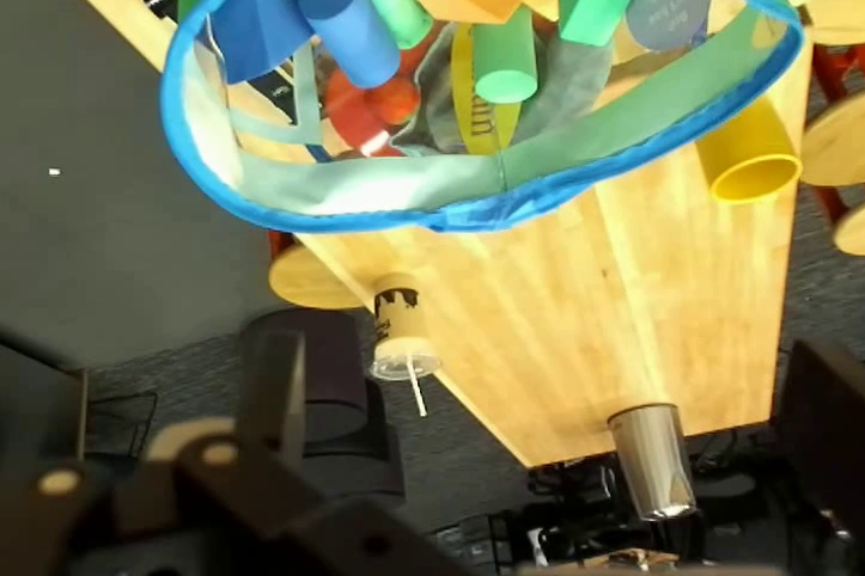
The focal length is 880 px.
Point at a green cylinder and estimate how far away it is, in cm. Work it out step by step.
Location: (503, 41)
Endpoints: (472, 58), (535, 53)
Size in the image = √((535 − 472)² + (58 − 53)²) = 63 px
Actual size ≈ 4.0 cm
Depth = focal length × actual size / size in the image = 880 × 4.0 / 63 = 55.9 cm
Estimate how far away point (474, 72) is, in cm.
56.5
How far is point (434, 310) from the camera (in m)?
1.386
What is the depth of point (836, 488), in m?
0.142
